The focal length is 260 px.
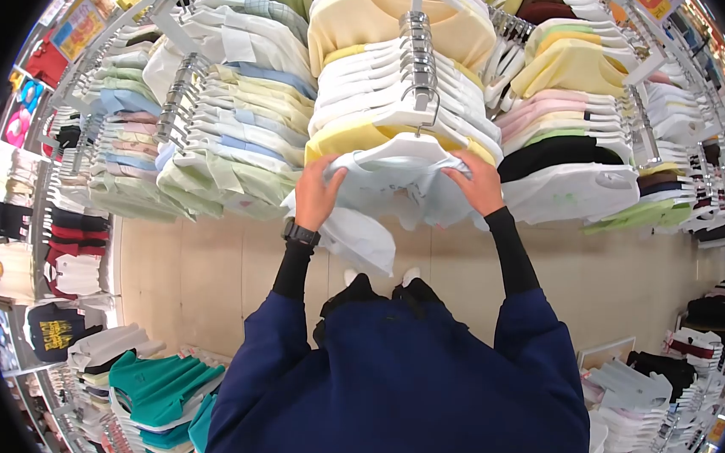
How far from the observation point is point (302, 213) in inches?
16.11

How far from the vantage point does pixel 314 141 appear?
51.8 cm

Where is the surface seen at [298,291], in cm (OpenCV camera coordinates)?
(-10.9, 10.9, 42.1)

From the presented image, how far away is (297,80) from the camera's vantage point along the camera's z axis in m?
0.587

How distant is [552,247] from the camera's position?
149.5cm

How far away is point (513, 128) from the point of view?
1.905ft

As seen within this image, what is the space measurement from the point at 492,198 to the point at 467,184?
50 mm

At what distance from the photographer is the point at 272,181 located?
528 millimetres

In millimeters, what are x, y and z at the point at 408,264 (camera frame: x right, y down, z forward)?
(264, 221, 1478)

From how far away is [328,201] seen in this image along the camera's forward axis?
1.391ft

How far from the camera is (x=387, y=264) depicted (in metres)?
0.572

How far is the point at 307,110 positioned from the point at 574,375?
2.687 ft

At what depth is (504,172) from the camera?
2.038ft

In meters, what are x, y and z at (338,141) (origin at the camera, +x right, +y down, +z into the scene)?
(-0.049, -0.171, 0.503)
